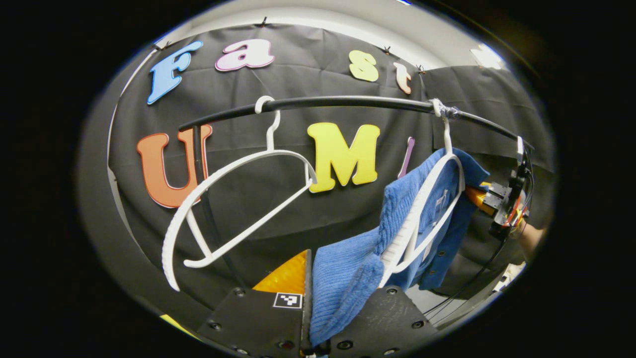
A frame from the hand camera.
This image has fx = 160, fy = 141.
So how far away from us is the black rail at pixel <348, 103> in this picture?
170mm
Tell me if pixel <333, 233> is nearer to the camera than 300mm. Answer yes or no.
No
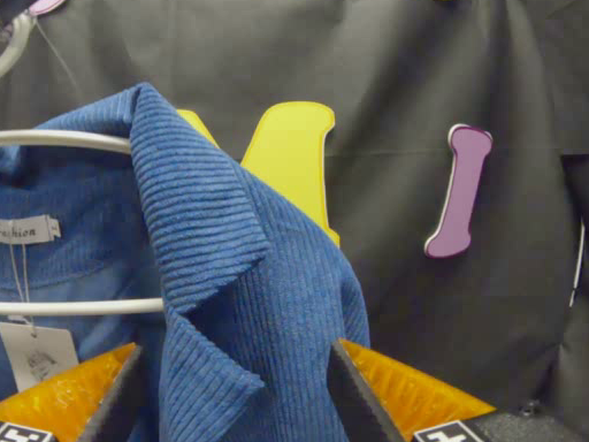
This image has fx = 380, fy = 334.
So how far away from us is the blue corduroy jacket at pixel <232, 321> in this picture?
147mm
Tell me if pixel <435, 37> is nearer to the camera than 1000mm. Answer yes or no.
Yes
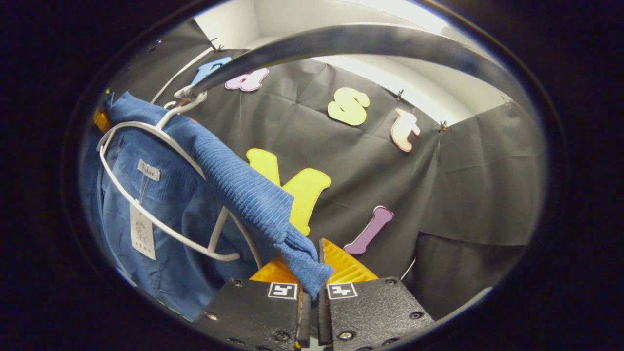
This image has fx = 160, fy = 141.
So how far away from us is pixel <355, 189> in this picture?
629mm
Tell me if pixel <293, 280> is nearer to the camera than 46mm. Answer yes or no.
No
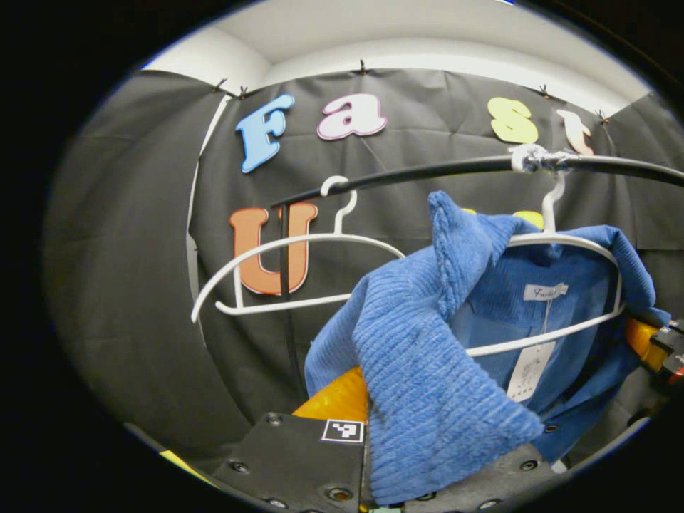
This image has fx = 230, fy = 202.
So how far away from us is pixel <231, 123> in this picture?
671mm
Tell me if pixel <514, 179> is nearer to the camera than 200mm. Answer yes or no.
No
